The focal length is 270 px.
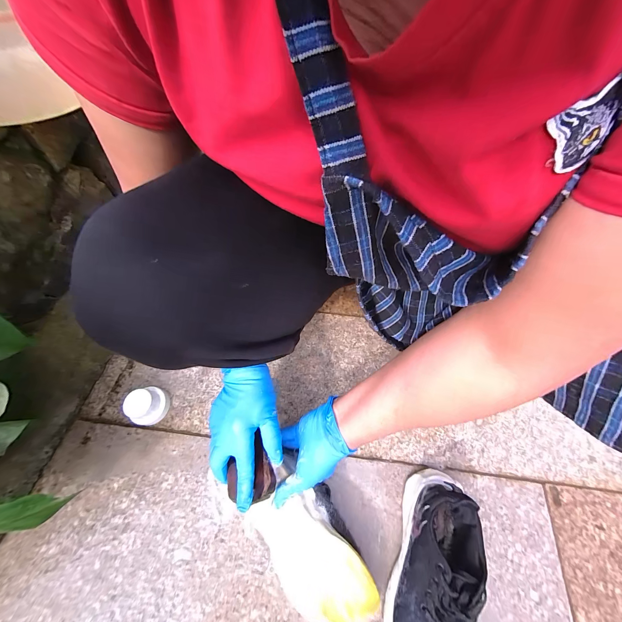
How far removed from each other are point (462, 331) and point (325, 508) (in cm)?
31.2

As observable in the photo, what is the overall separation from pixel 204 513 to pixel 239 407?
0.221 metres

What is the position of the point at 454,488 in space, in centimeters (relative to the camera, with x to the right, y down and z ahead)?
(18.8, 23.3, 35.4)

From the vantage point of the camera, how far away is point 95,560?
38.2 centimetres

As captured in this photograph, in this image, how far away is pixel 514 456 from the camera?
0.437m

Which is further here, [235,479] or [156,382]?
[156,382]

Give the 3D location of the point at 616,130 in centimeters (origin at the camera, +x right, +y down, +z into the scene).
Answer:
(11.4, -6.7, 10.0)

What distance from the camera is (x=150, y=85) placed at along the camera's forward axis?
169 mm

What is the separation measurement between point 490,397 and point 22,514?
1.624ft

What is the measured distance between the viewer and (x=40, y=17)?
0.145 m

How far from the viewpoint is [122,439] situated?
1.480ft

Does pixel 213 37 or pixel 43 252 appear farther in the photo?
pixel 43 252

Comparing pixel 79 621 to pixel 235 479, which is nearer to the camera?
pixel 235 479

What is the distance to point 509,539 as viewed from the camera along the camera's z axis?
1.280ft

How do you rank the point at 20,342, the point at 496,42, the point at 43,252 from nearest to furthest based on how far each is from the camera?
the point at 496,42
the point at 20,342
the point at 43,252

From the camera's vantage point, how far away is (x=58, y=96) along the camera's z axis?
338 mm

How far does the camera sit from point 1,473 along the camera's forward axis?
391 mm

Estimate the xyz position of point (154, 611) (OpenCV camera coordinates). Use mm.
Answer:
(-208, 399, 358)

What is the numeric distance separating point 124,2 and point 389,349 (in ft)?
1.662

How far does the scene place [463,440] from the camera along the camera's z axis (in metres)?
0.448

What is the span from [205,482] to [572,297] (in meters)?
0.499

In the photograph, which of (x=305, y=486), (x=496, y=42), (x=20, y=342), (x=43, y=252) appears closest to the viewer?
(x=496, y=42)

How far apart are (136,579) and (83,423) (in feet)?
0.815
